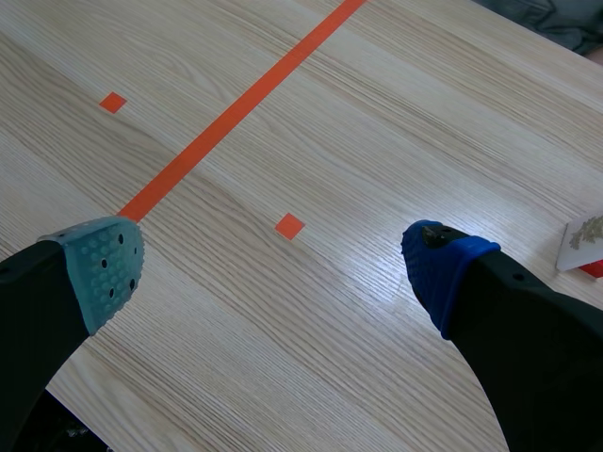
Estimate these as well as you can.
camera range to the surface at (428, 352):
295 millimetres
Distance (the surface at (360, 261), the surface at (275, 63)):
234 millimetres
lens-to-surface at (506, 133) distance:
389 millimetres
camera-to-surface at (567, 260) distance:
325 millimetres
